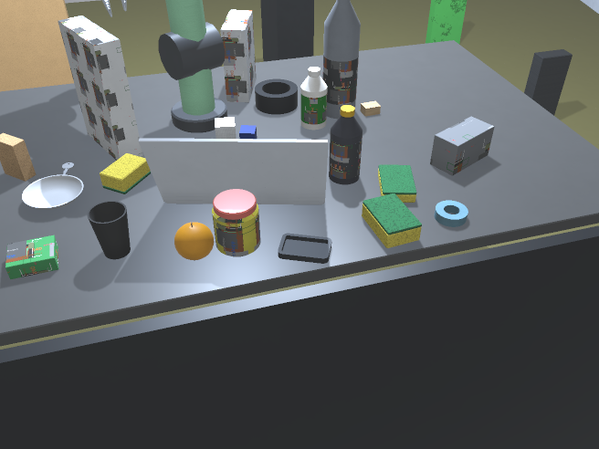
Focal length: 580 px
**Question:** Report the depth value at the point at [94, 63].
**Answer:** 120.8 centimeters

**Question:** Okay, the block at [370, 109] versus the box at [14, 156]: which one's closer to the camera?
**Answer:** The box

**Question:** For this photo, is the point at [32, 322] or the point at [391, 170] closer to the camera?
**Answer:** The point at [32, 322]

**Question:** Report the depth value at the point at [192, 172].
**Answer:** 112.0 centimeters

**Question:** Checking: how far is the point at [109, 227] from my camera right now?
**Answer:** 103.1 centimeters

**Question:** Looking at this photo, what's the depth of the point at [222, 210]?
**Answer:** 103.3 centimeters

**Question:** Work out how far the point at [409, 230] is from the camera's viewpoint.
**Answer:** 110.0 centimeters

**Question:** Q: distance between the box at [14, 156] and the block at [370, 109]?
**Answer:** 85.3 centimeters

